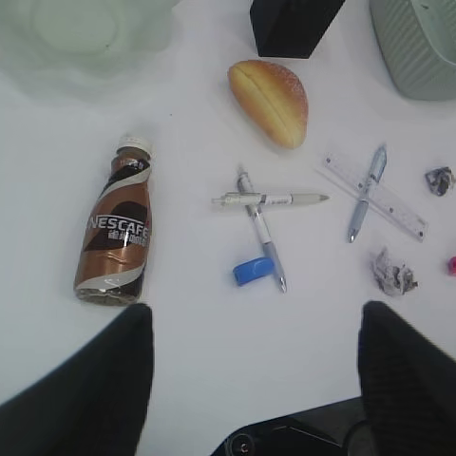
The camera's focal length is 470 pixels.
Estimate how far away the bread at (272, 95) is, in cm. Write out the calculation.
Actual span ≈ 10.6 cm
Endpoints: (239, 62), (306, 129)
Span in pixels = √((306 − 239)² + (129 − 62)²) = 95 px
Depth = focal length × actual span ÷ span in pixels = 470 × 10.6 ÷ 95 = 52.4 cm
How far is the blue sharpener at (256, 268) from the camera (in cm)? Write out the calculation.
Actual span ≈ 4.1 cm
Endpoints: (234, 277), (272, 262)
Span in pixels = √((272 − 234)² + (277 − 262)²) = 41 px
Depth = focal length × actual span ÷ span in pixels = 470 × 4.1 ÷ 41 = 47.0 cm
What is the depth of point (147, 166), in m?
0.46
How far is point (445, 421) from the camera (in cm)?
7.4
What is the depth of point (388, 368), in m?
0.10
